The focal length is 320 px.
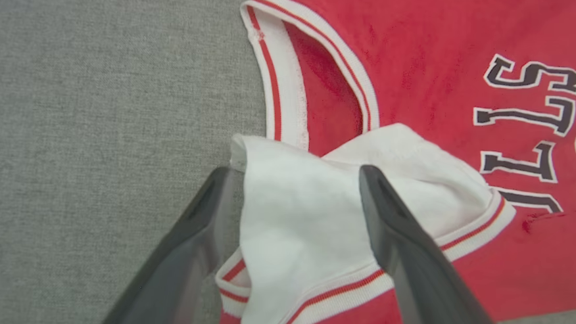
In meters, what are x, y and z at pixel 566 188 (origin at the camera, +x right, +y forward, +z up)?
(0.171, 0.194, -0.016)

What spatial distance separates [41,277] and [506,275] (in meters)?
0.231

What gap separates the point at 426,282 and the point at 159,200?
0.129m

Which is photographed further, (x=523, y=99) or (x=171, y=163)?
(x=523, y=99)

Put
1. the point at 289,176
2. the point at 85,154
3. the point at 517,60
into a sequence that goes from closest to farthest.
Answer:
1. the point at 289,176
2. the point at 85,154
3. the point at 517,60

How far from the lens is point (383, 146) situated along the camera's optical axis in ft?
0.523

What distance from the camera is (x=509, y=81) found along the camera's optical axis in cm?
20.0

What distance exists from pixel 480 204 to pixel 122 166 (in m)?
0.176

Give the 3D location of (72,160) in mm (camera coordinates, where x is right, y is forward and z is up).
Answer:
(-105, 153, 1)

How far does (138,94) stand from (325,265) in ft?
0.418

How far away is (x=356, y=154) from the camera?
0.159 meters

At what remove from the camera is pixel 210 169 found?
16.3 cm

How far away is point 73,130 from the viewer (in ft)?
0.509

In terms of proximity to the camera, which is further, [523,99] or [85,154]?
[523,99]

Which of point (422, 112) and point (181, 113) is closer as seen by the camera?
point (181, 113)

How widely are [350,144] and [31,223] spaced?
0.156 m

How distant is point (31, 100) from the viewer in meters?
0.154

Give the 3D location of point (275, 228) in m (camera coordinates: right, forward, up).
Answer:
(-0.005, 0.138, -0.028)

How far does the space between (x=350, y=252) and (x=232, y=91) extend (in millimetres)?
103

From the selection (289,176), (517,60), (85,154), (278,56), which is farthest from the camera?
(517,60)

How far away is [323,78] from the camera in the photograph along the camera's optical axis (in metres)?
0.180

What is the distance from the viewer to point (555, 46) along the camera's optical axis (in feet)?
0.699

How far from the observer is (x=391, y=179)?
15.5 centimetres
